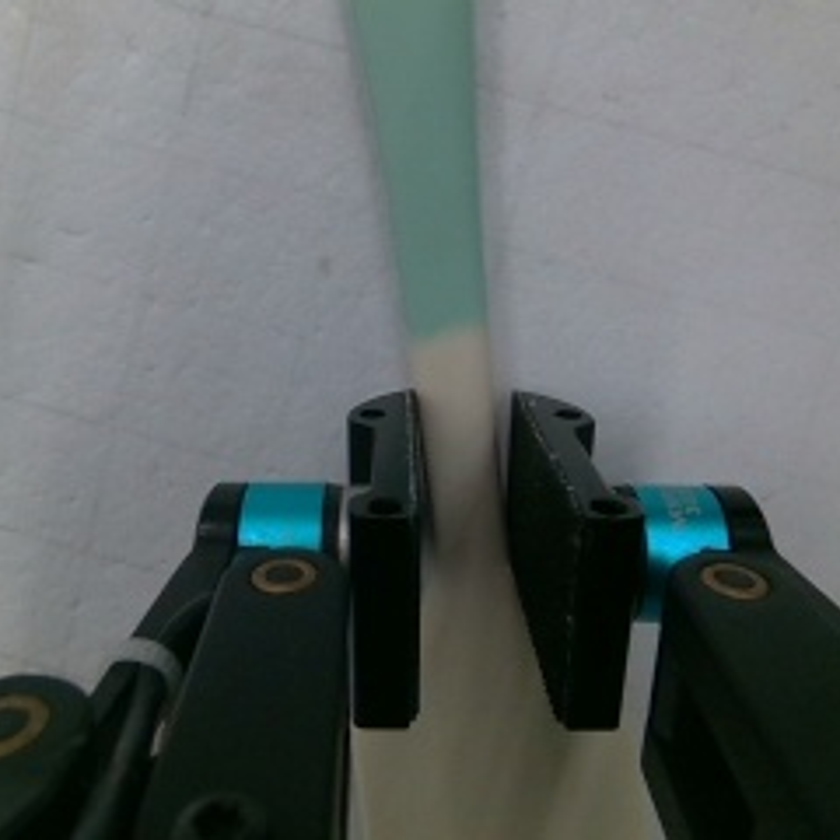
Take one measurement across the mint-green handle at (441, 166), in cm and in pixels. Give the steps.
Physical size ≈ 1.3 cm
Edge pixels: (383, 170), (478, 165)
Size in pixels = sqrt((478 - 383)^2 + (170 - 165)^2) = 95 px
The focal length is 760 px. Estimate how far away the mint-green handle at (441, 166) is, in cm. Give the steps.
Depth = focal length * physical size / size in pixels = 760 * 1.3 / 95 = 10.4 cm
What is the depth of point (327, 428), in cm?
11.0
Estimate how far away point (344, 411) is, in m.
0.109
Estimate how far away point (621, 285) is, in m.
0.106
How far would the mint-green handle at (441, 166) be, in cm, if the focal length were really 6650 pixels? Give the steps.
Depth = focal length * physical size / size in pixels = 6650 * 1.3 / 95 = 91.0 cm
